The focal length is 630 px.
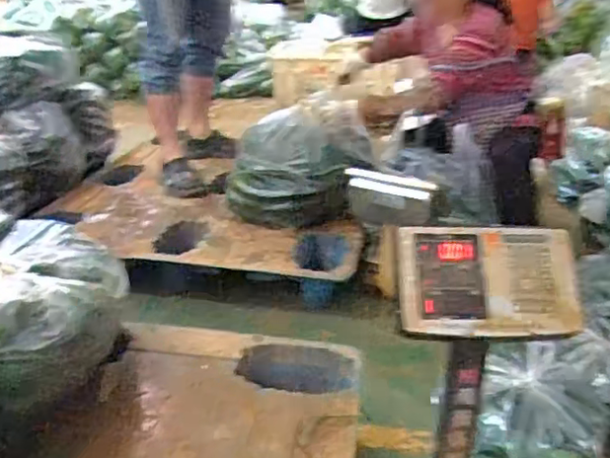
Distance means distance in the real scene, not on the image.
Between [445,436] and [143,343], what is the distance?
0.67 m

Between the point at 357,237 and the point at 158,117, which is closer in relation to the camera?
the point at 357,237

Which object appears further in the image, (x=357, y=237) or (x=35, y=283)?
(x=357, y=237)

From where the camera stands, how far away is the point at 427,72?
2.03 metres

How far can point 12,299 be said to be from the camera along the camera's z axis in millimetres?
1008

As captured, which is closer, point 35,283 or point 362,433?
point 35,283

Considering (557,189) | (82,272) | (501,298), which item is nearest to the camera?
(501,298)

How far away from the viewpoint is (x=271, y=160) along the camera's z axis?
184.3 cm

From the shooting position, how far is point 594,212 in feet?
6.82

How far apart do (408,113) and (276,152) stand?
0.40 metres

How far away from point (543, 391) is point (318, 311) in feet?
2.17

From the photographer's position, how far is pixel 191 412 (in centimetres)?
115.7

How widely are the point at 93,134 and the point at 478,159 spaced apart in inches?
57.65

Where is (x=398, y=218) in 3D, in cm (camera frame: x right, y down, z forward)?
(22.6, -2.5, 152.5)

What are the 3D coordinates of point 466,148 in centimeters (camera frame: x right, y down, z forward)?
(42.8, -21.3, 166.9)

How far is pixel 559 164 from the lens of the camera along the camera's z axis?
245.3cm

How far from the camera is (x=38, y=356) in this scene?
98.4 cm

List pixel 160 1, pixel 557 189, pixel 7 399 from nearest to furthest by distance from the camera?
pixel 7 399 → pixel 160 1 → pixel 557 189

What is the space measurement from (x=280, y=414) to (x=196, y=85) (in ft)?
4.83

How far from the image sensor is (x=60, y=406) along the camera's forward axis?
1018mm

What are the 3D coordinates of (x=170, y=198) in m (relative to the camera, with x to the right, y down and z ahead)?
(-0.467, -0.104, 2.183)

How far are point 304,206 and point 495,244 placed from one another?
1.03m

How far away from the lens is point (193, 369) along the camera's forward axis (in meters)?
1.27
